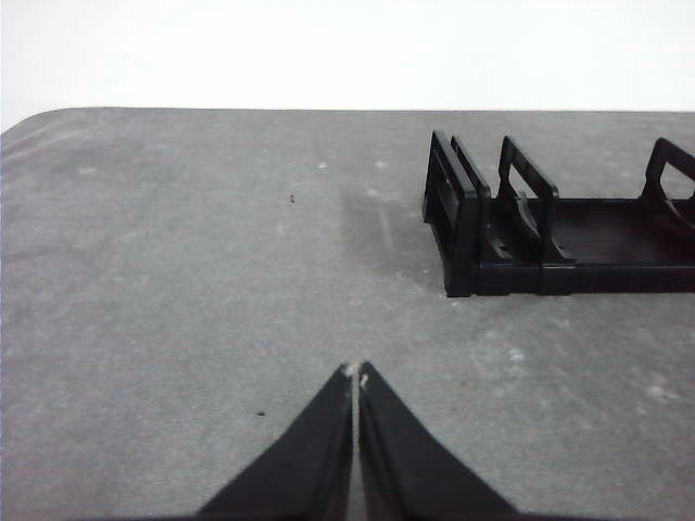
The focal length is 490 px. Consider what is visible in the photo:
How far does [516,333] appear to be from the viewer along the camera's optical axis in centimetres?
31.1

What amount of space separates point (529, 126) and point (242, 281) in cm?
48.3

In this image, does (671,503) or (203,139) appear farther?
(203,139)

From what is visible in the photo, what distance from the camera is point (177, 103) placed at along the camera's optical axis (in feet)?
2.268

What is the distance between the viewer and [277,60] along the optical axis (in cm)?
67.0

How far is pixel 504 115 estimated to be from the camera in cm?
69.8

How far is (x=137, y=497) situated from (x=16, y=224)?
302 millimetres

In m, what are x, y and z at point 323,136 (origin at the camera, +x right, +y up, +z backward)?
(-0.041, 0.155, -0.610)

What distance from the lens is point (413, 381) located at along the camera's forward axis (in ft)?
0.902

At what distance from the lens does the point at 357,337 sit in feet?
0.999

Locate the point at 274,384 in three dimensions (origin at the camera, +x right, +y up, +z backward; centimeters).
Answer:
(-4.5, -6.8, -27.0)

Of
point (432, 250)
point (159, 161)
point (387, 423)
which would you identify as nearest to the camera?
point (387, 423)

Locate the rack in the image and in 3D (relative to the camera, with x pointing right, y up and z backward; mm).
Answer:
(544, 233), at (130, 19, -342)

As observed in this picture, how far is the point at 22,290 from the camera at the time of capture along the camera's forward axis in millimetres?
335

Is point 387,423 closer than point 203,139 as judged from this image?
Yes

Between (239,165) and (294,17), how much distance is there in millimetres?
248

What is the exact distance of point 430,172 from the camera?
40.9cm

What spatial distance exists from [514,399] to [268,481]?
0.719ft
